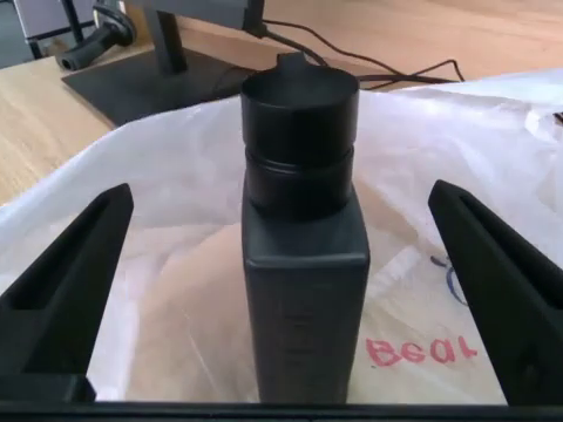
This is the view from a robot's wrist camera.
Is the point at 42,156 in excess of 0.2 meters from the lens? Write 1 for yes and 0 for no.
1
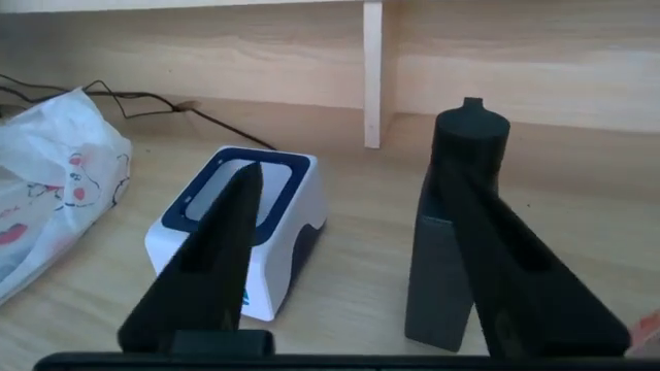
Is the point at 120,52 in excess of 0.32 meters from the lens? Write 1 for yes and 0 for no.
1
